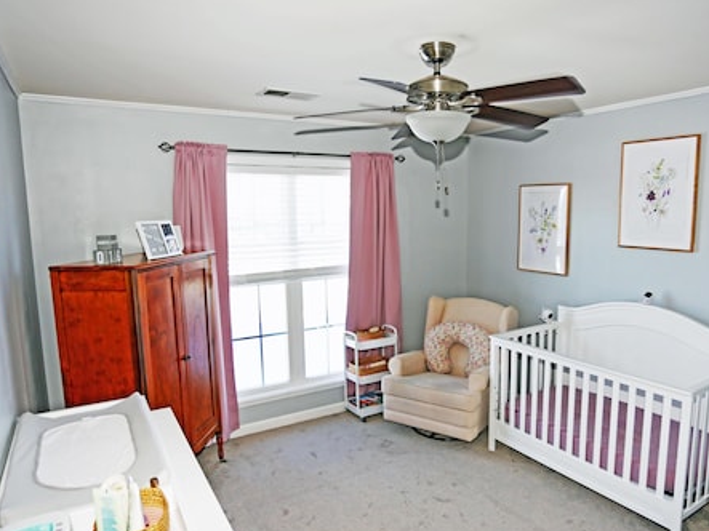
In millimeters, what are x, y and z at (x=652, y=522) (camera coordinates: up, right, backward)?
(-1363, 1582, -2514)

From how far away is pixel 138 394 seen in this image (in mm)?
2396

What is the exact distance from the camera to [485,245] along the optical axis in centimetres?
445

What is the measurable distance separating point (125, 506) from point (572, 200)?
3358 millimetres

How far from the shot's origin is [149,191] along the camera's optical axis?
11.1ft

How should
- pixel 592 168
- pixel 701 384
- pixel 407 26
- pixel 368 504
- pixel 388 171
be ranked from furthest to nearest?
pixel 388 171, pixel 592 168, pixel 368 504, pixel 701 384, pixel 407 26

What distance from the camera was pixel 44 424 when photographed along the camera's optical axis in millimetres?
2077

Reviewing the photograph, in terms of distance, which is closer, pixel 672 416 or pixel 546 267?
pixel 672 416

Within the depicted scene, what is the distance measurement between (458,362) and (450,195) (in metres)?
1.53

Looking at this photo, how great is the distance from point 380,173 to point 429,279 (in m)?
1.08

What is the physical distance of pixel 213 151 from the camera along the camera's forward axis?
3.48 m

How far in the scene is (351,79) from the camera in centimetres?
261

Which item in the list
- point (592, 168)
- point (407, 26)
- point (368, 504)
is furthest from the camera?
point (592, 168)

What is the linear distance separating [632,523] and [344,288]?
8.35 ft

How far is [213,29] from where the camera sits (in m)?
1.95

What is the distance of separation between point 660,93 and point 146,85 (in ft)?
9.61

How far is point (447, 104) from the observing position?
188 centimetres

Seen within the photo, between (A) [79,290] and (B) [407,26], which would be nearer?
(B) [407,26]

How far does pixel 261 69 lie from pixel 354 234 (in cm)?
173

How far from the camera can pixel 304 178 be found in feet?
12.7

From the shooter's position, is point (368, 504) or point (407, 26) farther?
point (368, 504)

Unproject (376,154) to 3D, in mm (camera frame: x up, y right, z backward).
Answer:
(889, 192, -4066)

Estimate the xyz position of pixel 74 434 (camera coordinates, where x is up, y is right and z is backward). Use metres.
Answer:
(-0.64, -1.05, -1.97)
